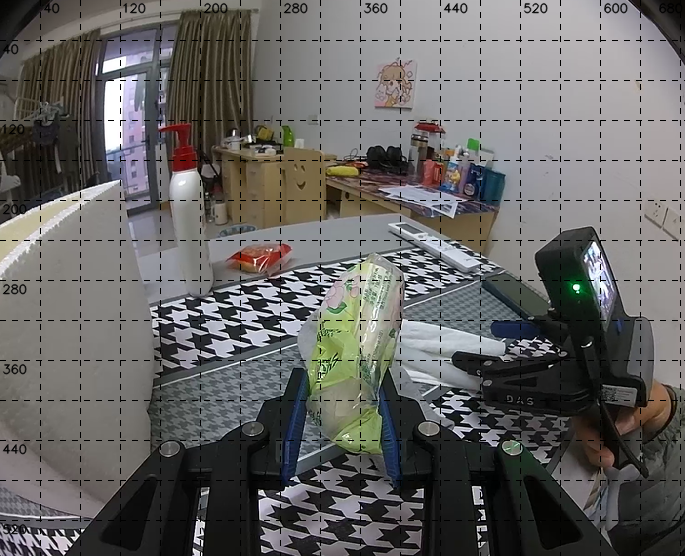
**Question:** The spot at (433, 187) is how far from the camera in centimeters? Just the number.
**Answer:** 106.9

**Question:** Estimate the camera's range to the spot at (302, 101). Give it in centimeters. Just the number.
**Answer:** 208.9

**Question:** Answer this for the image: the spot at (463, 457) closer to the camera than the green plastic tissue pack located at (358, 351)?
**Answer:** Yes.

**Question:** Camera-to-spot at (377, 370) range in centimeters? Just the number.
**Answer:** 10.4

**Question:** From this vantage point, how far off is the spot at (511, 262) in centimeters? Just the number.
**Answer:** 103.7

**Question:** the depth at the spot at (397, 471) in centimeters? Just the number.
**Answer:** 6.4

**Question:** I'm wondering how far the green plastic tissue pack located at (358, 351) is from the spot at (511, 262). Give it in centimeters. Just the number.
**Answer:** 117.6

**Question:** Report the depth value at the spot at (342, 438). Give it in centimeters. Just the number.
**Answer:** 9.9

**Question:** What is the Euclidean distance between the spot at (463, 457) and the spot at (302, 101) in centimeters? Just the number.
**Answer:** 261.4

